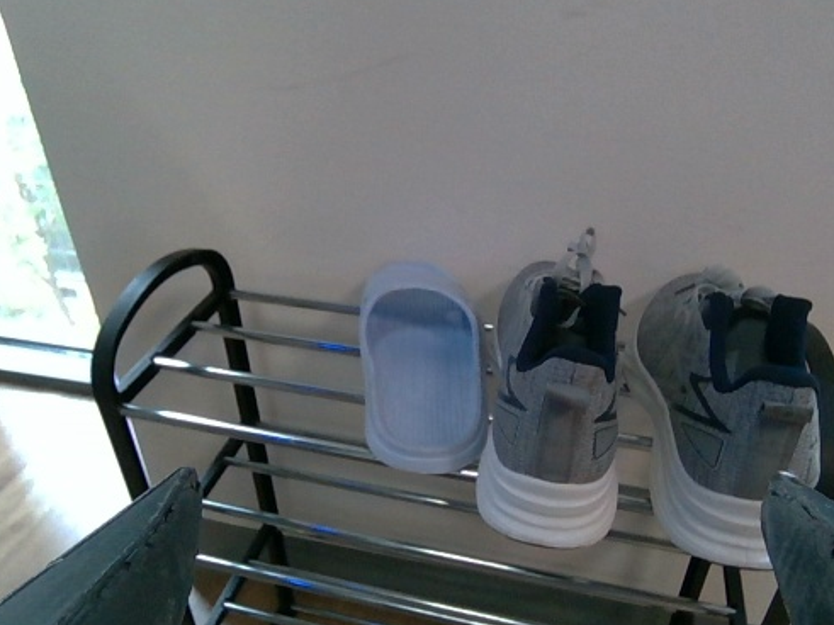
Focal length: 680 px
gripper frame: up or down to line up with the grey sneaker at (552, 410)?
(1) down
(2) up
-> (1) down
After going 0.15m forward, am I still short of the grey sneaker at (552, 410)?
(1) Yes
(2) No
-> (1) Yes
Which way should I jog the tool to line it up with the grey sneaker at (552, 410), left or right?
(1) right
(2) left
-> (1) right
